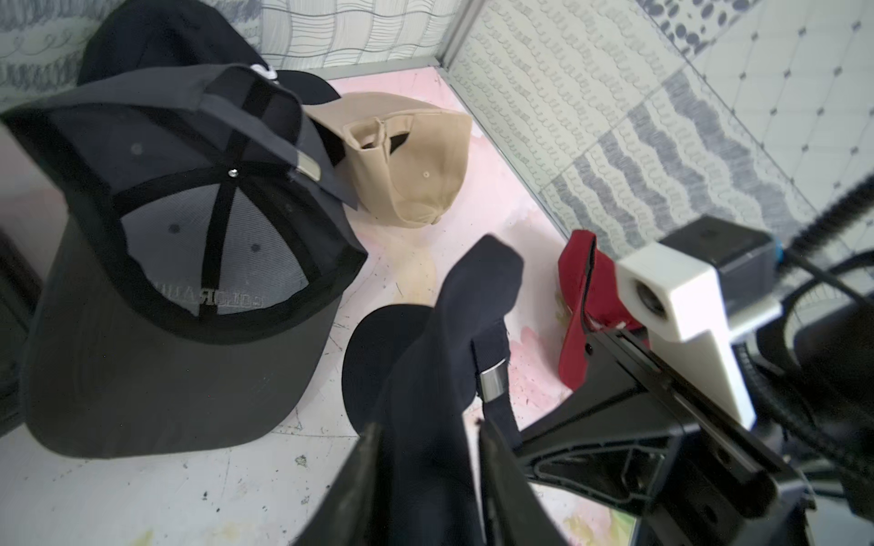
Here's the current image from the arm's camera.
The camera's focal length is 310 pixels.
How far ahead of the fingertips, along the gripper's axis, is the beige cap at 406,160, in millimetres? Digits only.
369
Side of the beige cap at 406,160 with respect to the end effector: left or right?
left
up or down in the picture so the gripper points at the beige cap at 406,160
up
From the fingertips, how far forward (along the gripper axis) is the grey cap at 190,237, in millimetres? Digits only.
195
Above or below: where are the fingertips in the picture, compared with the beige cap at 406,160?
below
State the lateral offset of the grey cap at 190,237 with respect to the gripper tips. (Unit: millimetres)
217 to the left
